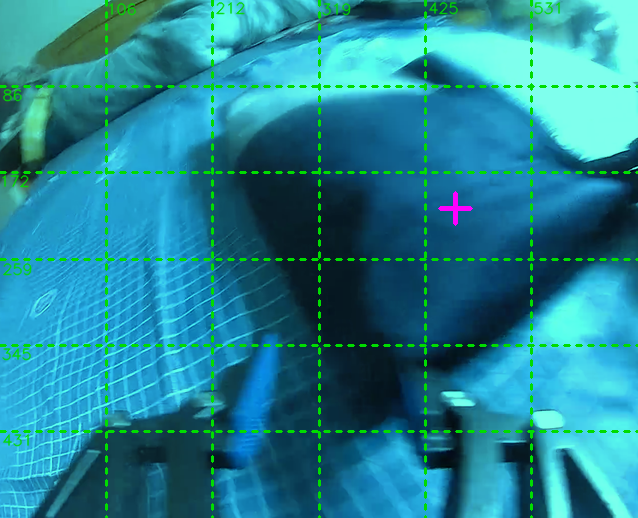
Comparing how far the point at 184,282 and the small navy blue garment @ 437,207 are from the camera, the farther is the point at 184,282.
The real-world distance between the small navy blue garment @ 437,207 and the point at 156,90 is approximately 102 cm.
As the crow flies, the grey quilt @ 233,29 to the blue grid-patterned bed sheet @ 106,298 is 103 cm.
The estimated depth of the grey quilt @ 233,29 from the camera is 82 cm.
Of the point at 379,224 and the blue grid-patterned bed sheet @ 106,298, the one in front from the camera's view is the point at 379,224.
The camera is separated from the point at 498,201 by 12 cm.
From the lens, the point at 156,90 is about 79 cm away.
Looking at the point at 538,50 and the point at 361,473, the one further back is the point at 538,50.
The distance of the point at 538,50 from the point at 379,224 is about 74 cm.
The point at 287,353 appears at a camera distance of 14 cm.
